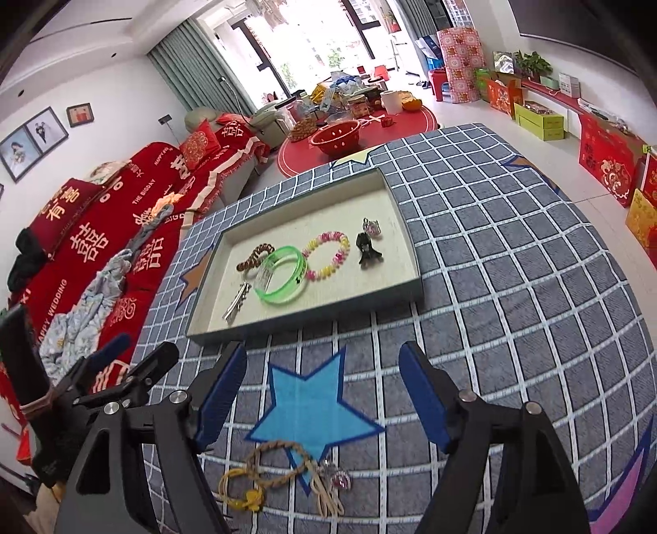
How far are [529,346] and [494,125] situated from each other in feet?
6.499

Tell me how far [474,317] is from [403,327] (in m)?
0.066

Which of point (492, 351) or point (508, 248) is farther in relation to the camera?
point (508, 248)

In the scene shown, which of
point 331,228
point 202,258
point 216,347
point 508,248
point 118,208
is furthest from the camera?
point 118,208

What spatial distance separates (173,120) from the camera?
2244 mm

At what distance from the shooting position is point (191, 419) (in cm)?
6.4

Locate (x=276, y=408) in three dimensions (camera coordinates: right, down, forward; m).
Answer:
(-0.043, 0.123, 0.219)

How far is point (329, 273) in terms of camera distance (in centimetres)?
28.9

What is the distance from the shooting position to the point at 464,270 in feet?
0.722

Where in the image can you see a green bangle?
[281, 273]

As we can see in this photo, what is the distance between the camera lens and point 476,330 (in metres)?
0.183

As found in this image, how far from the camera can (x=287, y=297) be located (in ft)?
0.972

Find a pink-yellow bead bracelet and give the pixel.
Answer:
(329,255)

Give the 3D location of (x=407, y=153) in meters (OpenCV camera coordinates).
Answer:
(0.152, -0.224, 0.387)

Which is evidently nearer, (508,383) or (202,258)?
(508,383)

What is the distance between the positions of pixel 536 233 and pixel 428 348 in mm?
180

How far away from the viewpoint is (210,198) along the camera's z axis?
1347mm

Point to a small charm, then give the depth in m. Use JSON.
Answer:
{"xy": [372, 227], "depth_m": 0.290}

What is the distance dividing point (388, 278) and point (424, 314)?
0.057 m

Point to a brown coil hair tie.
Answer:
(255, 256)

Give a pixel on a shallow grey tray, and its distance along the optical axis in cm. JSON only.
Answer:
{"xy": [415, 263], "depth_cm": 22.0}

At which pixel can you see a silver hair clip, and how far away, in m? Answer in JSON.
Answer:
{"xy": [237, 305], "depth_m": 0.321}

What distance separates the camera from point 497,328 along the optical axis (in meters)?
0.173
